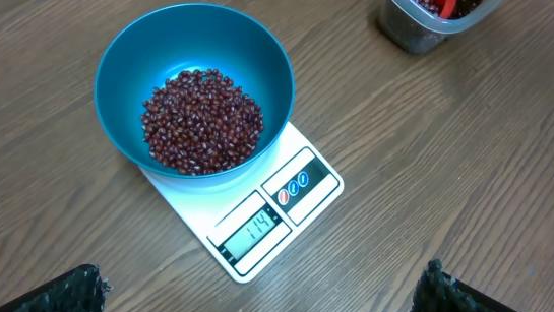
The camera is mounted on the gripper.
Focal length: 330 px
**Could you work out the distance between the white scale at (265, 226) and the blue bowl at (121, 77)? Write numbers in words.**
Nineteen centimetres

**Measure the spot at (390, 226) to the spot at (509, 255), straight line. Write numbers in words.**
Fourteen centimetres

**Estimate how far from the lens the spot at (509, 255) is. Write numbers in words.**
Thirty-six centimetres

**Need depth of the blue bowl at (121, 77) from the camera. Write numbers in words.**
Thirty centimetres

